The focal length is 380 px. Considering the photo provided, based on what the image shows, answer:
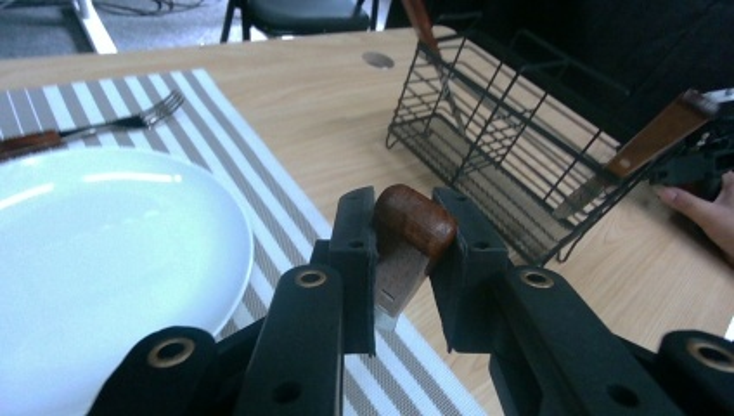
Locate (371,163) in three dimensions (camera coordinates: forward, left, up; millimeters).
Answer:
(394, -4, 47)

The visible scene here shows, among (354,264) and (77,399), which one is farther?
(77,399)

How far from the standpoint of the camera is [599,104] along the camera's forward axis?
1268 millimetres

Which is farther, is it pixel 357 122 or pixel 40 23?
pixel 40 23

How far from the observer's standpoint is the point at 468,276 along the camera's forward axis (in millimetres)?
78

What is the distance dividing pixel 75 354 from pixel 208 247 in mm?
97

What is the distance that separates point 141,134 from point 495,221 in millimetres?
347

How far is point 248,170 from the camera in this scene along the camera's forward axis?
34.4 cm

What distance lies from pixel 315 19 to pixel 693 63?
41.94 inches

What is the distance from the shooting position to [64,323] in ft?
0.727

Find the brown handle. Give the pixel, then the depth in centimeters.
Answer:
(414, 222), 8.7 centimeters

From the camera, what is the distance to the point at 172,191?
0.298 metres

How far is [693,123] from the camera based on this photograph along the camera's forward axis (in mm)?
208

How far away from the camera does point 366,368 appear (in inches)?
9.83

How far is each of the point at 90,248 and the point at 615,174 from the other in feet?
1.203

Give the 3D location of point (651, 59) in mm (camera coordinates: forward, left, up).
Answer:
(1125, -859, 448)

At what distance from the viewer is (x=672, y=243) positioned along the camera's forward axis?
1.396 feet

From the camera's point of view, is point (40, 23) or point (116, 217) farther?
point (40, 23)
